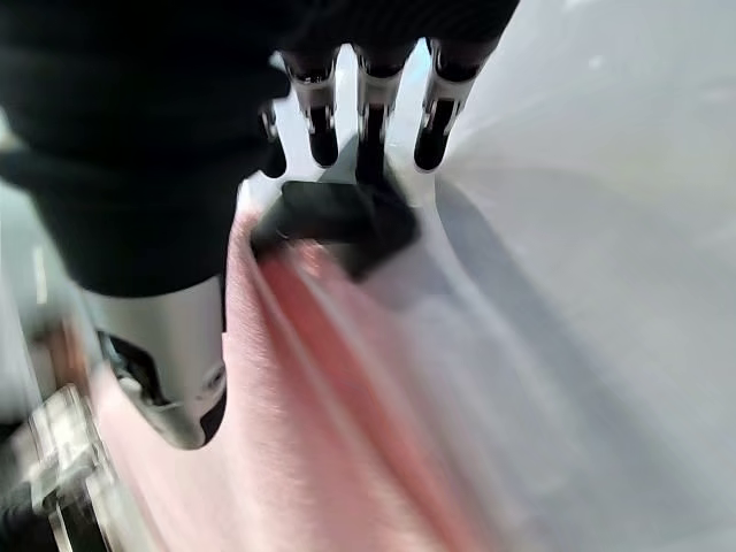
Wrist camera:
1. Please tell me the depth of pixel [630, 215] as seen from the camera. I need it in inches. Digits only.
6.2
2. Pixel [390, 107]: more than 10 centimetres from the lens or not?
yes
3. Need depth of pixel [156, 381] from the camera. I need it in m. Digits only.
0.077
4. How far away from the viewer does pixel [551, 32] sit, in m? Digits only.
0.181
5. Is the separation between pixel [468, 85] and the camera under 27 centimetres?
yes
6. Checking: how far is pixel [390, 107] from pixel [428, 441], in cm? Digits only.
16.8
